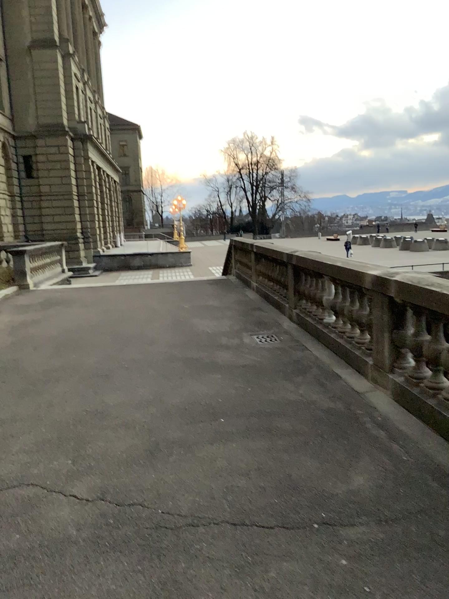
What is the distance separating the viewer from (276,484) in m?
2.97

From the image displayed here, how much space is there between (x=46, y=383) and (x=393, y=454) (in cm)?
319

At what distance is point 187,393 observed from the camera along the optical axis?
4500 millimetres

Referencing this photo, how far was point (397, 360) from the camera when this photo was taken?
14.3 feet

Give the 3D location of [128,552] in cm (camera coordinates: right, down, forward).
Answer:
(-45, 123, 237)

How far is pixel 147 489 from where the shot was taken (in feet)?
9.57

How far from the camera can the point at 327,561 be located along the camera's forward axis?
2.32 m

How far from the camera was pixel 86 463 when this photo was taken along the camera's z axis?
3.23m

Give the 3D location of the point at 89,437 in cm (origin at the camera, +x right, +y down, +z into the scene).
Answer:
(-98, 105, 362)

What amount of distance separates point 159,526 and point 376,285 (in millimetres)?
2742

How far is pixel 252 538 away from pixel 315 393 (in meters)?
2.17

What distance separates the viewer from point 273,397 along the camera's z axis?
14.4 feet

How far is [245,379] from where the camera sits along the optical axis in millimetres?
4875

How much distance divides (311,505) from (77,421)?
201 centimetres

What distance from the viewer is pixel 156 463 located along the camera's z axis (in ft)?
10.6

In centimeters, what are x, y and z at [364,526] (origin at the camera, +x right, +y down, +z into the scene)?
(73, 121, 259)

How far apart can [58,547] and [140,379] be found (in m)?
2.49
